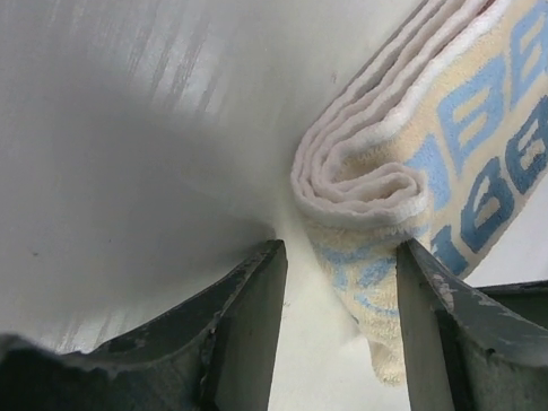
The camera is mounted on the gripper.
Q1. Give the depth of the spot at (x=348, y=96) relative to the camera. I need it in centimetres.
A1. 13.1 centimetres

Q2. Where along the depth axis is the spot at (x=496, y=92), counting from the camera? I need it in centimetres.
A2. 16.3 centimetres

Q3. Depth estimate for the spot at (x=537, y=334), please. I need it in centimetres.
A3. 7.3 centimetres

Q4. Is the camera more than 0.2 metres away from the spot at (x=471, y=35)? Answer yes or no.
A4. no

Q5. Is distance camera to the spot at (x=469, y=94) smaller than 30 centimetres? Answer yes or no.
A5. yes

